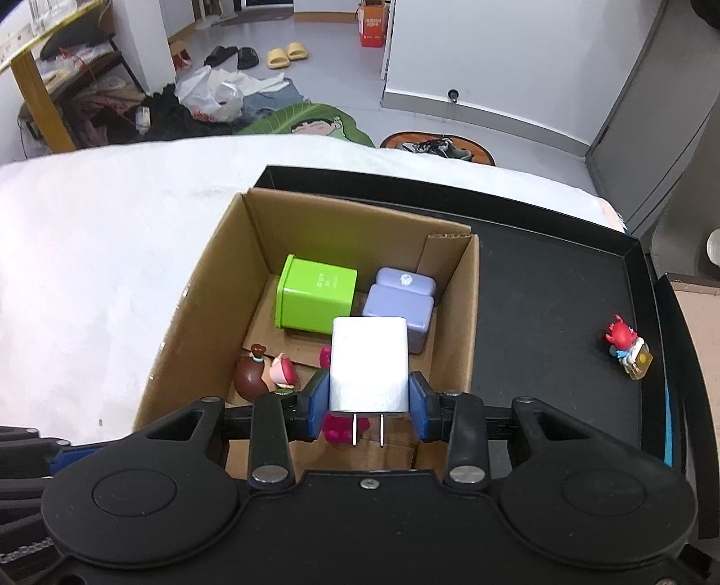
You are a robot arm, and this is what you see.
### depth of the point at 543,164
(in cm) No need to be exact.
Roughly 115 cm.

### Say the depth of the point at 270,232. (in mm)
That's 239 mm.

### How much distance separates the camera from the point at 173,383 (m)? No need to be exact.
Depth: 0.16 m.

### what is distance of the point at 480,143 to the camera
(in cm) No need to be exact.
The point at 480,143 sits about 117 cm away.

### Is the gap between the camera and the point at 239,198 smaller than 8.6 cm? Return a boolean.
false

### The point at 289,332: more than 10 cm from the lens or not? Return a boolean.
true

